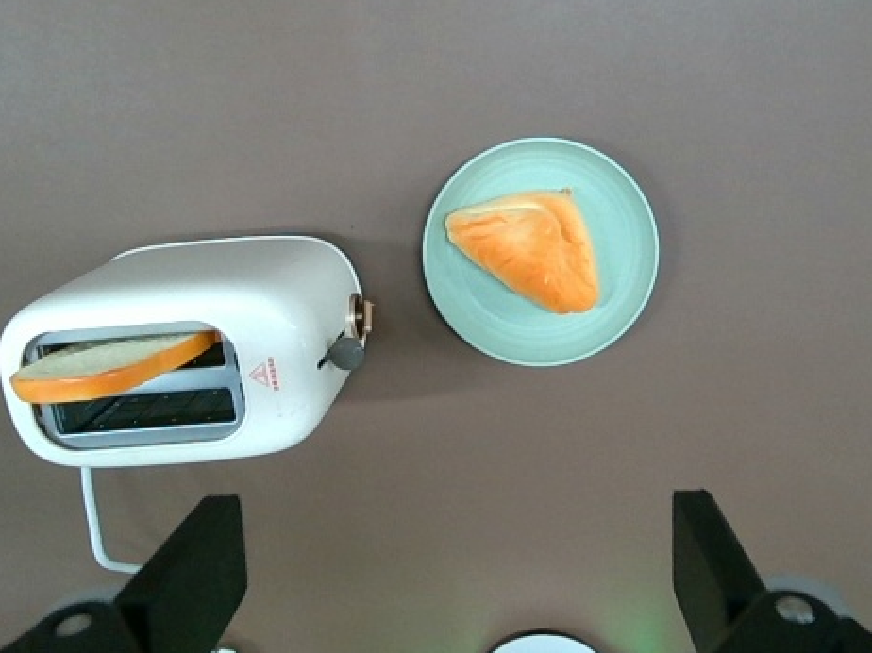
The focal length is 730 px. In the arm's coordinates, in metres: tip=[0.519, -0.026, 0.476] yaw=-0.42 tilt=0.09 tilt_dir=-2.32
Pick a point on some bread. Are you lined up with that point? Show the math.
Bread: at (529, 236)
Where the gripper would land: (518, 179)
Error right in the picture: about 0.009 m
Error up in the picture: about -0.042 m
Picture right, in the arm's axes = (cos(yaw), sin(yaw)) = (cos(-0.42), sin(-0.42)) = (0.913, -0.408)
Picture up, in the arm's axes = (-sin(yaw), cos(yaw)) = (0.408, 0.913)
Move = error right * picture right + error up * picture up = 0.009 * (0.913, -0.408) + (-0.042) * (0.408, 0.913) = (-0.009, -0.042) m
Goal = tip + move = (0.519, -0.026) + (-0.009, -0.042) = (0.510, -0.068) m
Length of the move = sqrt((-0.009)^2 + (-0.042)^2) = 0.043 m
Lined up (within 0.02 m)? 0.043 >= 0.02, so no
